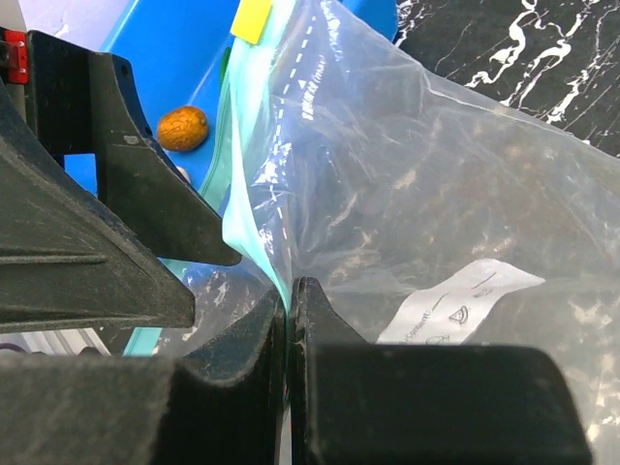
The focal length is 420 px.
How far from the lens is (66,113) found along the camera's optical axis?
0.187 m

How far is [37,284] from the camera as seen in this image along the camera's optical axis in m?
0.142

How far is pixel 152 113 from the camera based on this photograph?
54.3 cm

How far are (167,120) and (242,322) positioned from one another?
1.554 feet

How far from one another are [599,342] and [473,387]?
0.347 metres

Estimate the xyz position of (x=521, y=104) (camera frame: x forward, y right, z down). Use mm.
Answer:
(387, 197, -119)

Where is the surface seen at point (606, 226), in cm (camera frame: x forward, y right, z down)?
(32.5, 23.4, -0.5)

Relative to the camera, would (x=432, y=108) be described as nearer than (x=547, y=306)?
No

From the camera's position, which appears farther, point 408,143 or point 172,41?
point 172,41

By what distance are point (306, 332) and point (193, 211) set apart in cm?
13.6

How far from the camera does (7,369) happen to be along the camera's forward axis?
3.3cm

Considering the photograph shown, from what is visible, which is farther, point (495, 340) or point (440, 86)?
point (440, 86)

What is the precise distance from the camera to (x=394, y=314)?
14.60 inches

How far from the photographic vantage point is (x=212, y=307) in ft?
1.514

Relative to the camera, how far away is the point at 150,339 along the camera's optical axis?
0.478m

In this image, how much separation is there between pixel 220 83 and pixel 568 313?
0.476m

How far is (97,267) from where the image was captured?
0.462 feet

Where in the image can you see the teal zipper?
(244,165)
